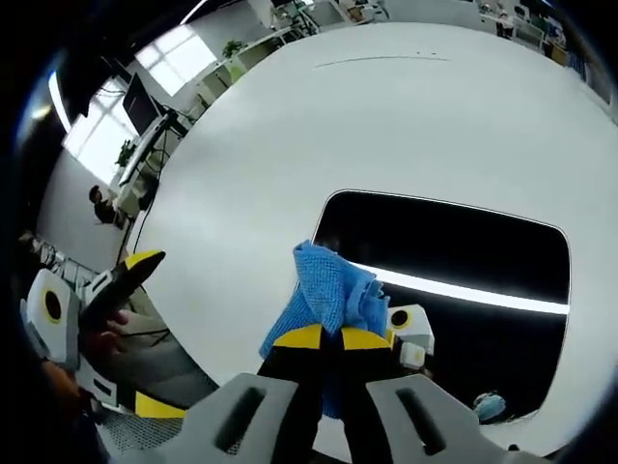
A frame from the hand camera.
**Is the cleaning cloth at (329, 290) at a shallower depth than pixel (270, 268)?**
yes

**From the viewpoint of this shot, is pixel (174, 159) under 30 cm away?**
no

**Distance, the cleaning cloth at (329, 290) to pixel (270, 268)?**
8.5 cm

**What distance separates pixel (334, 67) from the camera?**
32.5 cm

